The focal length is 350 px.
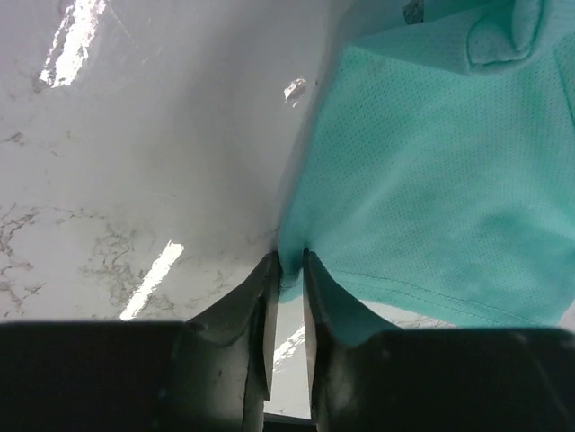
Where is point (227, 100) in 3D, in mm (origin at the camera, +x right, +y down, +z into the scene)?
(-20, -36, 107)

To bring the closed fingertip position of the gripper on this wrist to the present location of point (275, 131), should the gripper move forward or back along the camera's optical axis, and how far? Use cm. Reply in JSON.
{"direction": "back", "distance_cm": 3.3}

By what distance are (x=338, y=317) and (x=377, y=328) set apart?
0.43 inches

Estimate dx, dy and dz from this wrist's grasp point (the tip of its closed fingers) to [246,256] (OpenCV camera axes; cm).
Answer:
(-1.7, -0.3, -0.2)

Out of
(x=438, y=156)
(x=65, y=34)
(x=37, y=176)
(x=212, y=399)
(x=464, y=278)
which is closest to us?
(x=212, y=399)

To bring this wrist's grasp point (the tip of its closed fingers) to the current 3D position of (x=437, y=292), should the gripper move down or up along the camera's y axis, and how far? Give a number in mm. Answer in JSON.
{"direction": "down", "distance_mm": 19}

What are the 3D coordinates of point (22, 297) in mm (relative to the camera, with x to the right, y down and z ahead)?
(-106, 31, 137)

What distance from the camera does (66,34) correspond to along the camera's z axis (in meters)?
0.089

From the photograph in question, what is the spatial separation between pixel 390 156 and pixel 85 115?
98 mm

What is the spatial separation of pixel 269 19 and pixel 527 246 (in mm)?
151

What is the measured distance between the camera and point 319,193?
132 mm

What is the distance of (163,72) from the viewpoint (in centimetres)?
9.9

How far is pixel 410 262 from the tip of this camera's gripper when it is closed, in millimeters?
57

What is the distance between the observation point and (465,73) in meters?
0.101

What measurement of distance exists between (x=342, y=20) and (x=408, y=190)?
2.67 inches

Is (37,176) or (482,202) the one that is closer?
(37,176)

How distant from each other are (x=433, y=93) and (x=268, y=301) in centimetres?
8.4

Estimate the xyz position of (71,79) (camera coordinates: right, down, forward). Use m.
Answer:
(-0.060, -0.038, 0.095)

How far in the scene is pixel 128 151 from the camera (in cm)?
11.0

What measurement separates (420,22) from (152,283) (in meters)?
0.136

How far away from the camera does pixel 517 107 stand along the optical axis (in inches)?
4.79

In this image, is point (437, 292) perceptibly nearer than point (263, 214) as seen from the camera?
No

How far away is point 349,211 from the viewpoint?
0.453 ft

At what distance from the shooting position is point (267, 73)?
0.105m

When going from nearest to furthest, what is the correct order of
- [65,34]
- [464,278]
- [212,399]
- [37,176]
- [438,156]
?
1. [212,399]
2. [65,34]
3. [37,176]
4. [438,156]
5. [464,278]

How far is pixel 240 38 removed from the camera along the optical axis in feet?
0.320

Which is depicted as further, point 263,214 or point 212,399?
point 263,214
